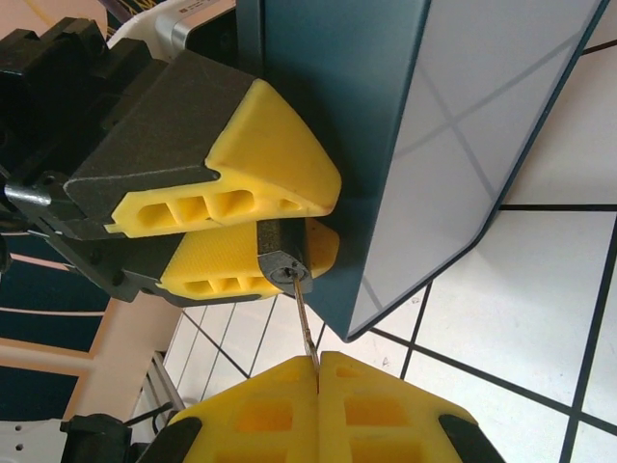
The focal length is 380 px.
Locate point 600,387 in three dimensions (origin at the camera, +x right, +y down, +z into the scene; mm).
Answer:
(129, 67, 167)

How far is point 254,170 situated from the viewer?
9.6 cm

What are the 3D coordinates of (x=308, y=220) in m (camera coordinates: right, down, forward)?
(0.000, -0.005, 0.134)

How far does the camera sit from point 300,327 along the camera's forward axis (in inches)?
14.53

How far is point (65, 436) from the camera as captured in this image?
0.374m

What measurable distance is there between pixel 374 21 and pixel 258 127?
3.8 cm

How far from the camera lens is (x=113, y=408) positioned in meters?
0.700

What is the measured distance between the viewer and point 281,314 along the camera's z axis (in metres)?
0.404

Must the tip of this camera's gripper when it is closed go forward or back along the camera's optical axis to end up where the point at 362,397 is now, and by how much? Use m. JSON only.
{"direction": "back", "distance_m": 0.023}

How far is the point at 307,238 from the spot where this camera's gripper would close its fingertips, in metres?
0.045

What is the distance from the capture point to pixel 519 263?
21.6 cm

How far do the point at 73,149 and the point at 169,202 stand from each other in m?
0.036

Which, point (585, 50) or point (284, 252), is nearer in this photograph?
point (284, 252)

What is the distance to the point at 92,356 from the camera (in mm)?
674

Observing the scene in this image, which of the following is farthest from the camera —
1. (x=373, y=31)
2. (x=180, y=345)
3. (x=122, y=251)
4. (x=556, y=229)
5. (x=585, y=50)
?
(x=180, y=345)

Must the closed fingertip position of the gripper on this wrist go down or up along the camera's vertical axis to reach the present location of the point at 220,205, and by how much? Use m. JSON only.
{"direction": "up", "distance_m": 0.043}

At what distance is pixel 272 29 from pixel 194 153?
5.0cm

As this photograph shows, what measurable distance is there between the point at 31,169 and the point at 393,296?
15.4 cm

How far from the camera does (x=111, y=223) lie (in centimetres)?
10.7

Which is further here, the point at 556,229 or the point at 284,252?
the point at 556,229

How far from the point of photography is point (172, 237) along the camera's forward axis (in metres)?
0.143

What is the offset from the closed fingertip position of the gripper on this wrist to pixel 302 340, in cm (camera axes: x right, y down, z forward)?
(-0.8, 6.4, 26.7)

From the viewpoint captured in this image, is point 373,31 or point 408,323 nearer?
point 373,31

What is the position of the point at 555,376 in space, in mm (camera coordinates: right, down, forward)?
(120, 68, 182)

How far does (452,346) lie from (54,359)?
68.0 cm

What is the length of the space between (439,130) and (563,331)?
0.134 metres

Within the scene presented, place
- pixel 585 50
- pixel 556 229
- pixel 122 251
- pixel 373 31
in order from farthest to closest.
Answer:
pixel 585 50 → pixel 556 229 → pixel 122 251 → pixel 373 31
